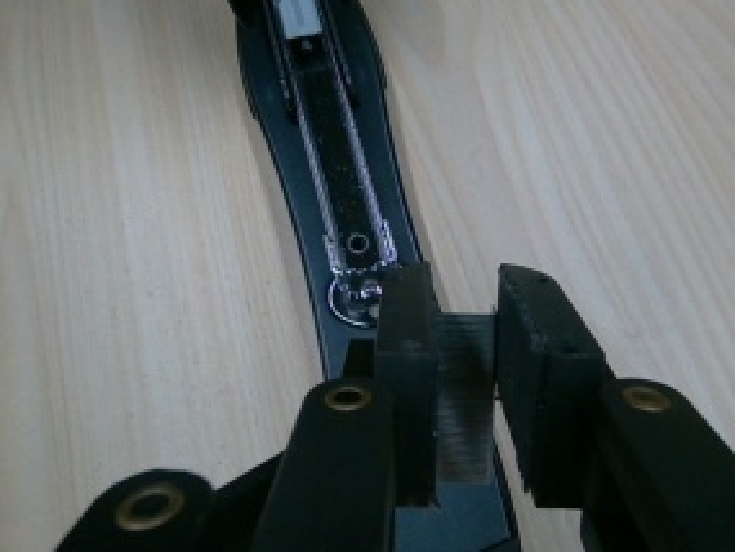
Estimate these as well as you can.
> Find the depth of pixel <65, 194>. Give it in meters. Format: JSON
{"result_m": 0.221}
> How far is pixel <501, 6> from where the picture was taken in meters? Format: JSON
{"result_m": 0.234}
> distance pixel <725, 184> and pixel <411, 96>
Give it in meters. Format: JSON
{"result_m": 0.127}
